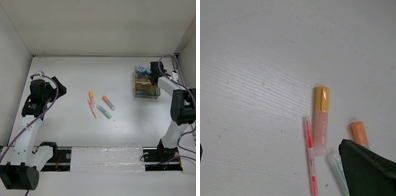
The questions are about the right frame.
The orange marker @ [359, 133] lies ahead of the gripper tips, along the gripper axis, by 6.4 inches.
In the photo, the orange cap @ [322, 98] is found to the right of the gripper.
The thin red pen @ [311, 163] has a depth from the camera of 15.3 inches.
